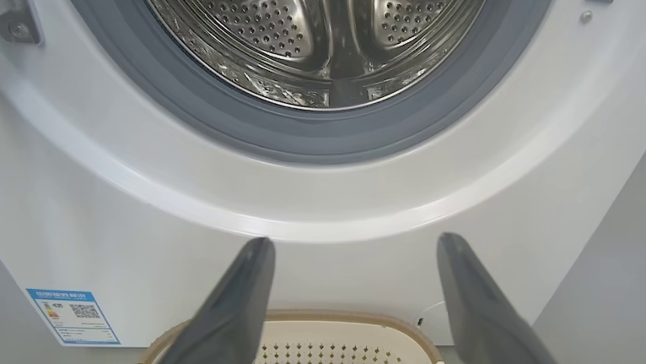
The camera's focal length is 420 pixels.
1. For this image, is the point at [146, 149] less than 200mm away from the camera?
no
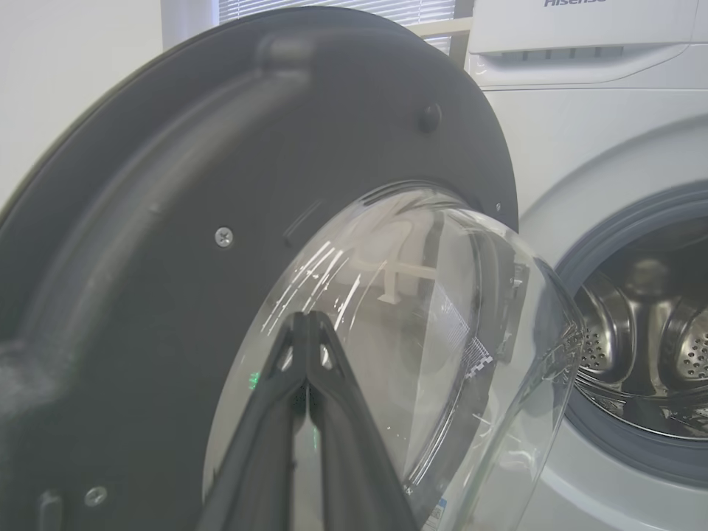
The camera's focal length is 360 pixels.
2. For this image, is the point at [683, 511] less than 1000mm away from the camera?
yes
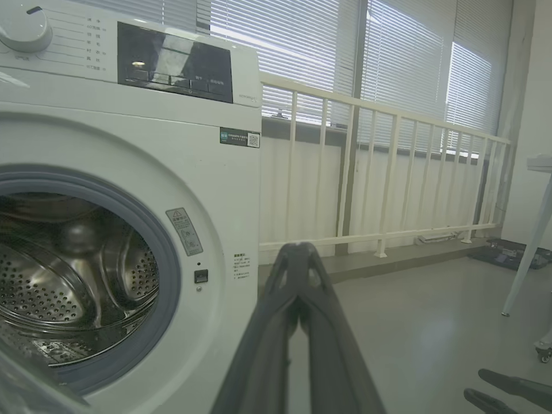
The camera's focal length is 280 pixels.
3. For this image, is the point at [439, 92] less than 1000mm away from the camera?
no
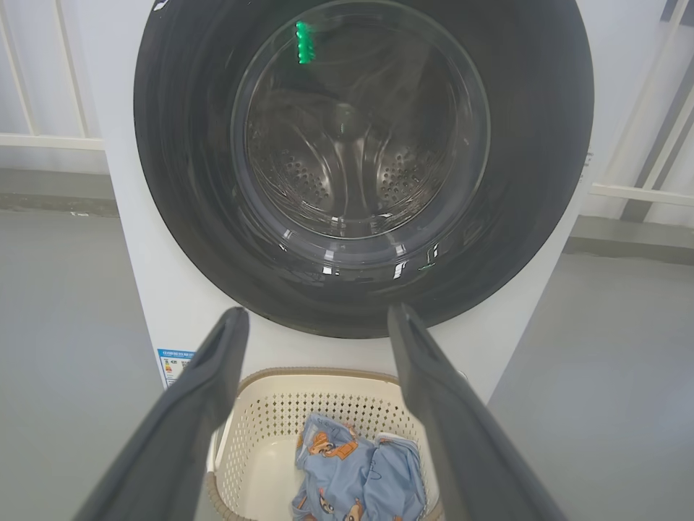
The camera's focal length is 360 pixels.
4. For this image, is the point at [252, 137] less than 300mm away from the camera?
no
